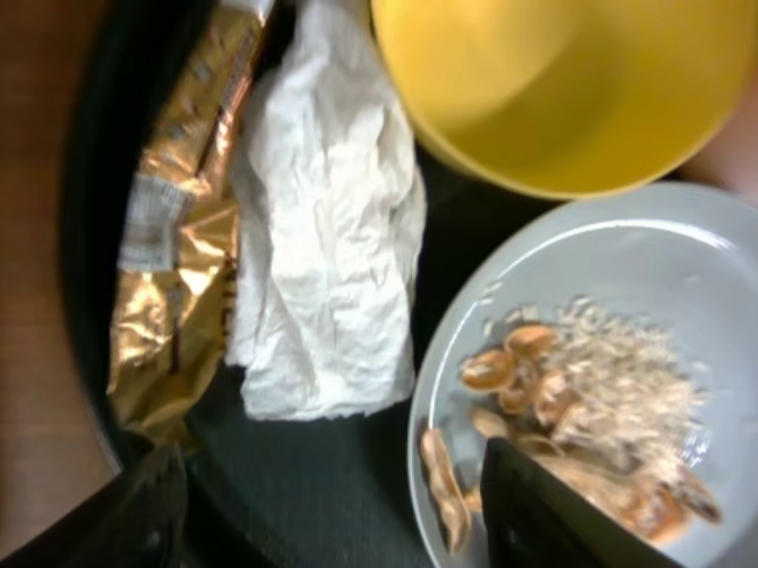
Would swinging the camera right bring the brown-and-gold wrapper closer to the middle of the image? No
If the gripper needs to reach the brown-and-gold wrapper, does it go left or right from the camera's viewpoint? Left
